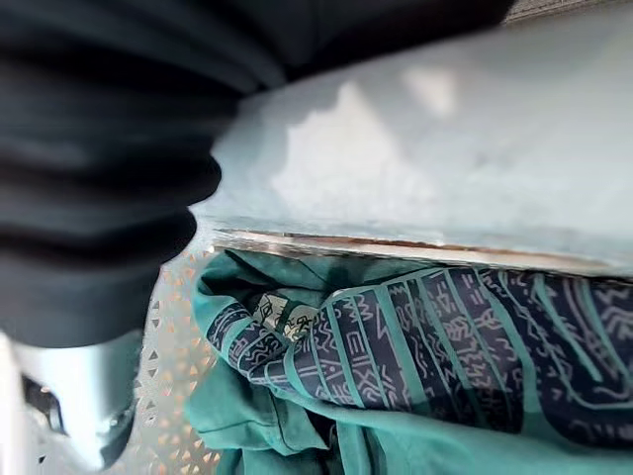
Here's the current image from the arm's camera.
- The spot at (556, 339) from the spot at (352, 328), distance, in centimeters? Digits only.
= 5.4
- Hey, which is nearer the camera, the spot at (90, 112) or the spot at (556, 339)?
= spot at (90, 112)
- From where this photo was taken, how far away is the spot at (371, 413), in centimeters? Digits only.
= 9.2
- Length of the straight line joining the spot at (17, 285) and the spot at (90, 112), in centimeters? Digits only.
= 6.5
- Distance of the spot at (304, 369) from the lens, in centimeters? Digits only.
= 10.4
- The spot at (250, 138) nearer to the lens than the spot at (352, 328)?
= yes
